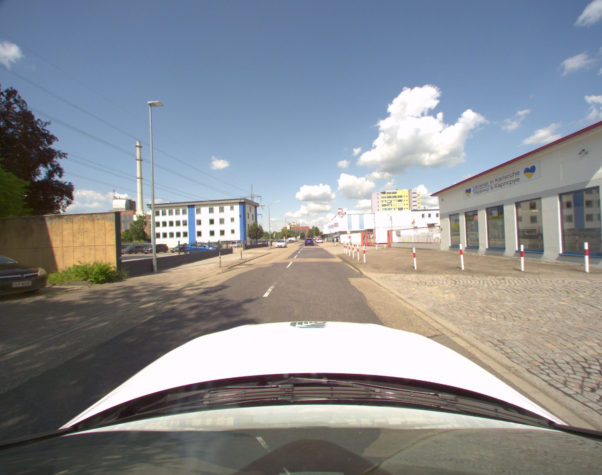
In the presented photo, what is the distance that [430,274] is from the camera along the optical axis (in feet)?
27.8

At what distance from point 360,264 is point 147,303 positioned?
9.36 meters

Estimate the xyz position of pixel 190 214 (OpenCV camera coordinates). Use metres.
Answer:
(-30.54, -5.72, 59.99)

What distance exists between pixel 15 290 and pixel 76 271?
243 cm

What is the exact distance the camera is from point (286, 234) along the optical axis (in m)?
79.1

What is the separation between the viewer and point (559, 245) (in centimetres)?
870

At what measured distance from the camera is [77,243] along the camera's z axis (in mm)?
9614

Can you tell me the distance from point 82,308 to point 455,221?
773 inches

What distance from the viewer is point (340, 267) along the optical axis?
12.6m

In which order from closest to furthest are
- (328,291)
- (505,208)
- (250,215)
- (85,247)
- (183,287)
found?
(328,291) < (183,287) < (85,247) < (505,208) < (250,215)

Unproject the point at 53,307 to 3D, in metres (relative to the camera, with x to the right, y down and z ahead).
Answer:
(-6.71, 1.89, 6.00)

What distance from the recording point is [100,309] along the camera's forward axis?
5955mm

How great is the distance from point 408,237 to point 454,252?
21.8ft

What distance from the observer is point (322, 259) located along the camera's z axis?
17793mm

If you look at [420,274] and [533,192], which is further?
[533,192]

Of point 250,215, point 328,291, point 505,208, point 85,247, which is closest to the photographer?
point 328,291

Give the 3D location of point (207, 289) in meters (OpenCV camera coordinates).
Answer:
(-3.40, 1.81, 7.82)

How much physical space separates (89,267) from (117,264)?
1118mm

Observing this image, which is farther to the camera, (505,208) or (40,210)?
(40,210)

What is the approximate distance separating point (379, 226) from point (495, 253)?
2806cm

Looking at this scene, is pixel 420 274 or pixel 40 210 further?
pixel 40 210

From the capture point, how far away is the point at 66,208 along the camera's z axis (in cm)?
2176

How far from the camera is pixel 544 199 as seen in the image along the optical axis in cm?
920
